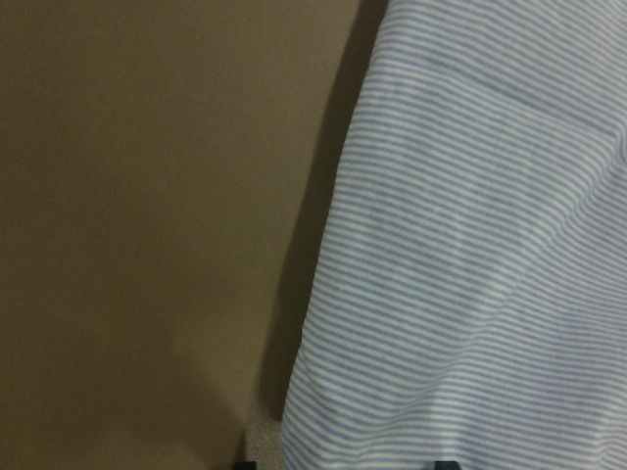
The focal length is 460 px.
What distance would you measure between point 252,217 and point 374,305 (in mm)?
49

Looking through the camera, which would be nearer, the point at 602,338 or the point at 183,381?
the point at 183,381

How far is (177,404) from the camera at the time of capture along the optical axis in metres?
0.145

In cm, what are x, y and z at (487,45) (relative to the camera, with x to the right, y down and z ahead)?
(5.7, -6.3, 15.0)

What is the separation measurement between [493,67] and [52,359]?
166 millimetres

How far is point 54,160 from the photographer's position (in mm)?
134

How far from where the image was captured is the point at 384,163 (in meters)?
0.141

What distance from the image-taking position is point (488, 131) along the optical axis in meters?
0.150

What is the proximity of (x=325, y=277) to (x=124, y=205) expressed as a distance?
0.215ft

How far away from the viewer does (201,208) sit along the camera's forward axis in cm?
14.5

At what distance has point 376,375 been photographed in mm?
141

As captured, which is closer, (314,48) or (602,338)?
(314,48)

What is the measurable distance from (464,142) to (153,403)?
130 millimetres

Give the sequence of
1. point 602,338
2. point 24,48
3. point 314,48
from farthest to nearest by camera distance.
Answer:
point 602,338 → point 314,48 → point 24,48

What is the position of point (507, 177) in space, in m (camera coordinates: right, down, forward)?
(0.065, -0.020, 0.152)

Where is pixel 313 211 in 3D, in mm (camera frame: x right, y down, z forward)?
(0, -9, 155)

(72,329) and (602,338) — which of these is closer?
(72,329)

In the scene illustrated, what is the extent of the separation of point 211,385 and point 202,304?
1.05 inches

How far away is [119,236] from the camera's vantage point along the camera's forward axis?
0.456 feet

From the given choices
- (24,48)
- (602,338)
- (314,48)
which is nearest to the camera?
(24,48)

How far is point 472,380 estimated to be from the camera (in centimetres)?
16.1

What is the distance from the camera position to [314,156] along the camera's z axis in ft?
0.506

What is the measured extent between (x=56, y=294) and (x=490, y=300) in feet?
0.445
